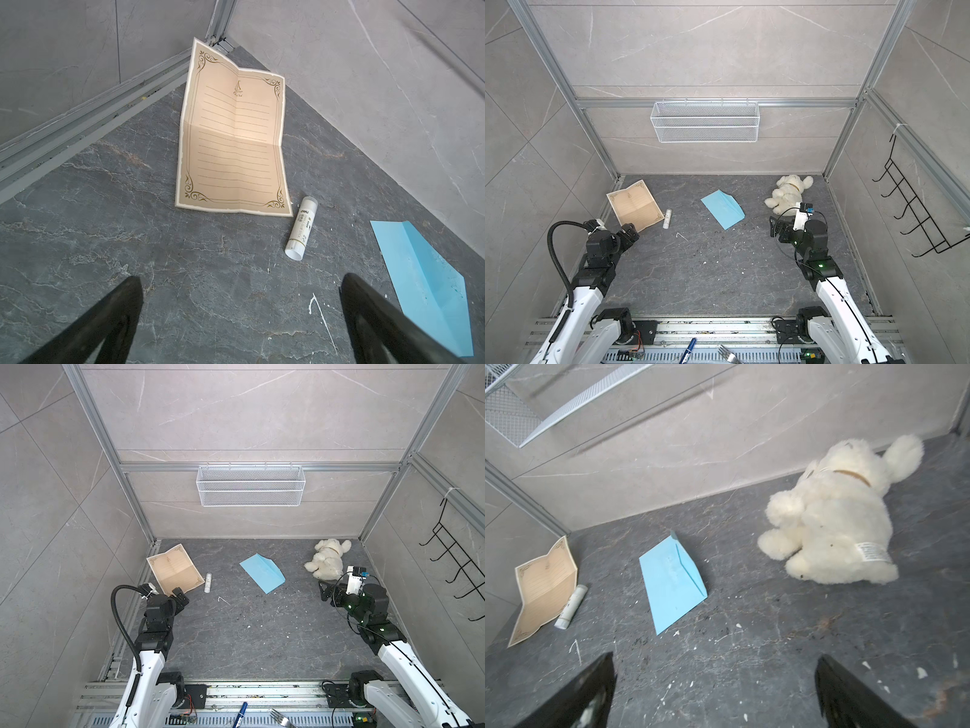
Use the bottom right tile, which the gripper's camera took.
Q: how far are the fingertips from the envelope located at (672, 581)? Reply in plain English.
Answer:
The distance separating the envelope located at (672, 581) from the fingertips is 0.345 m.
